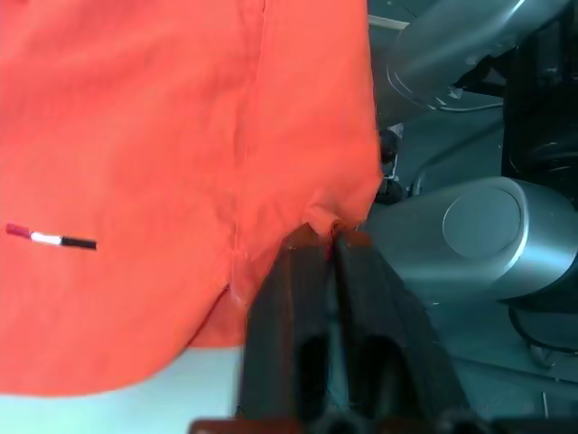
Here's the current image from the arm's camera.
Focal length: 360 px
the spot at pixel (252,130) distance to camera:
0.109m
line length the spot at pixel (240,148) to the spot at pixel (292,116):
0.019m
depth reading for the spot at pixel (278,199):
0.101m
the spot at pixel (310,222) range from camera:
0.094m
